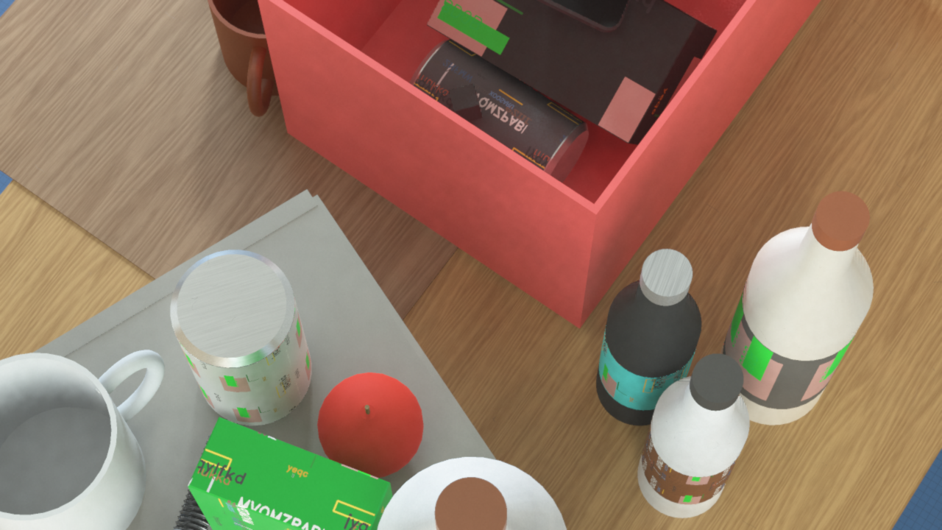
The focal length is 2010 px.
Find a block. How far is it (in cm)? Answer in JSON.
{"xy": [466, 102], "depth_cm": 138.5}
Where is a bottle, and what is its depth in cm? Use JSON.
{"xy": [695, 439], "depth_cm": 122.4}
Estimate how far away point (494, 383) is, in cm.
140.9
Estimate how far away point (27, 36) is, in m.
1.502
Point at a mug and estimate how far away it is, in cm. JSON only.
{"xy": [71, 443], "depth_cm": 115.7}
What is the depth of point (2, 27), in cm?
150.4
